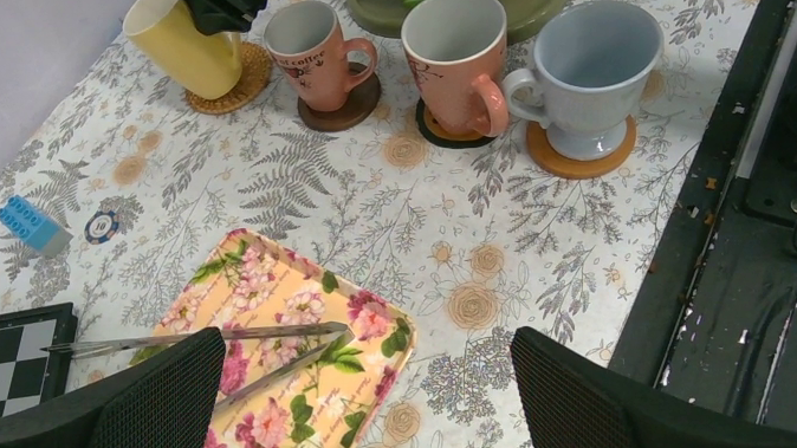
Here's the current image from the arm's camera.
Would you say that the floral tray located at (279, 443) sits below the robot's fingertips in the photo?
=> Yes.
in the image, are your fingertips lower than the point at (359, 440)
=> No.
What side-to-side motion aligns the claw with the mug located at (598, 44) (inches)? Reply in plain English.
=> 6.8 inches to the right or so.
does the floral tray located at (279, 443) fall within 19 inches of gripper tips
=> yes
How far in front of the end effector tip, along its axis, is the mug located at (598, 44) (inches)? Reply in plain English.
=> Roughly 11.8 inches.
